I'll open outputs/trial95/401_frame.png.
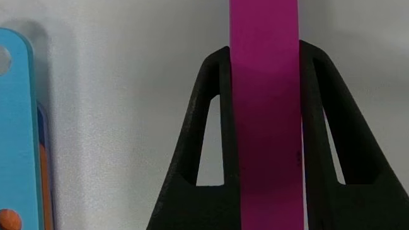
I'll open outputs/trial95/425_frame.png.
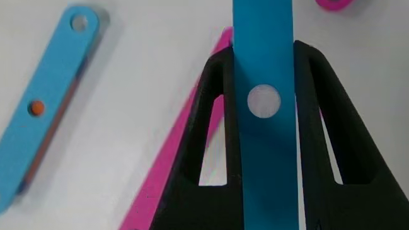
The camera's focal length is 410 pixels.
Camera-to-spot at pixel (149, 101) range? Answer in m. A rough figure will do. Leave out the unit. 0.22
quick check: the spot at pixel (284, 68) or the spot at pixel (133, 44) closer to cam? spot at pixel (284, 68)
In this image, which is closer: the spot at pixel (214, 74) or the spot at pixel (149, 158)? spot at pixel (214, 74)
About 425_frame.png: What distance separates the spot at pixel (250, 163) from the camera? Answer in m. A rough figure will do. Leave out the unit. 0.13
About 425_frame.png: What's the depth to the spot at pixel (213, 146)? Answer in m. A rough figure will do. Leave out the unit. 0.22
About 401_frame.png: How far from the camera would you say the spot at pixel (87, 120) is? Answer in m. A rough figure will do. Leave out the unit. 0.14
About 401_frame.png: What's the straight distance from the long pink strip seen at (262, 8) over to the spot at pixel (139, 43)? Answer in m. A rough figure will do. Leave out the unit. 0.04
